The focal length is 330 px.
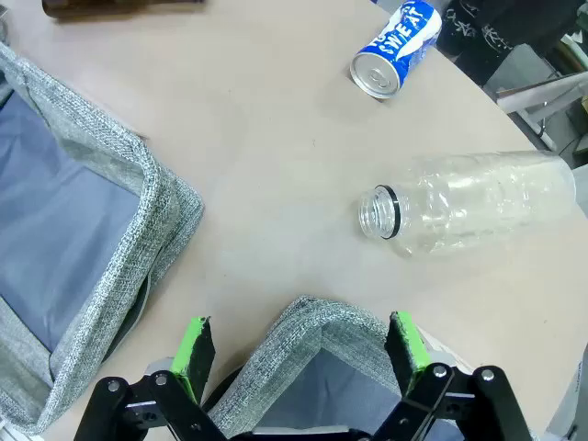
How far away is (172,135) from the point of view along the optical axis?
26.9cm

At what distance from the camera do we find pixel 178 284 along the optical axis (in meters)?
0.252

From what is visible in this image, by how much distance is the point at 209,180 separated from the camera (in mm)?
268

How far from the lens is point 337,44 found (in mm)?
309

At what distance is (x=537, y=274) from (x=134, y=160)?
1.329ft

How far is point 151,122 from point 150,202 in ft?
0.497

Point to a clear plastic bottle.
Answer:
(469,207)

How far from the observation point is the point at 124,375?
0.762ft

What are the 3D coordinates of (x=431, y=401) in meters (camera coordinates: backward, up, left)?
(-0.084, -0.052, -0.041)

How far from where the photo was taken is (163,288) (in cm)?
24.9

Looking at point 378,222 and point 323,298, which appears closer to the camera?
point 378,222

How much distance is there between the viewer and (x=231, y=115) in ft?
0.917

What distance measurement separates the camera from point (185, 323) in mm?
248

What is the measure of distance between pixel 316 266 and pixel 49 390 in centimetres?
25.6

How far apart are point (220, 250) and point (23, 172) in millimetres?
212

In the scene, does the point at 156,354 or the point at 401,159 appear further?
the point at 401,159

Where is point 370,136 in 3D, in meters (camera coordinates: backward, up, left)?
(-0.297, 0.085, -0.072)

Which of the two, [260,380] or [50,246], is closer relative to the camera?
[260,380]
